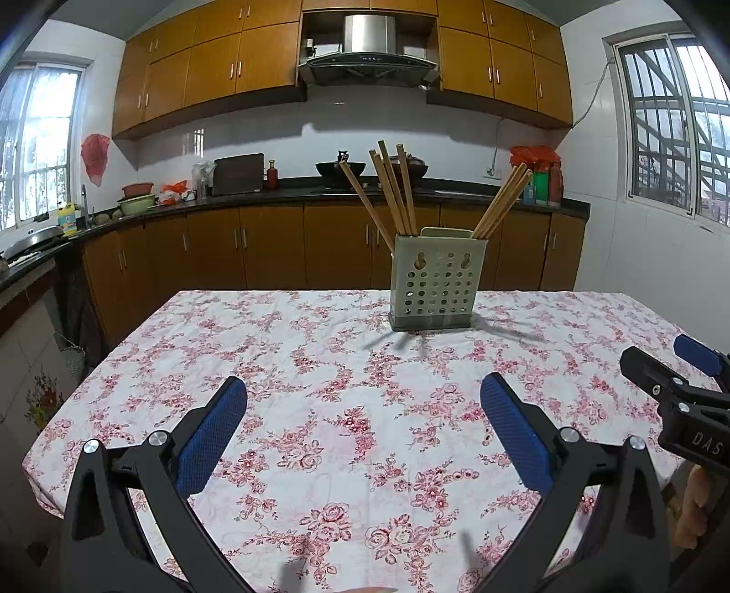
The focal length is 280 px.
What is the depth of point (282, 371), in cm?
32.3
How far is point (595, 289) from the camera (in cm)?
149.0
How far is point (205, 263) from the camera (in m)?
1.554
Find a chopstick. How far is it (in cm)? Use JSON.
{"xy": [411, 210], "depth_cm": 33.2}
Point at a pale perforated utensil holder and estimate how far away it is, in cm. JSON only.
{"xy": [437, 266], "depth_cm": 38.2}
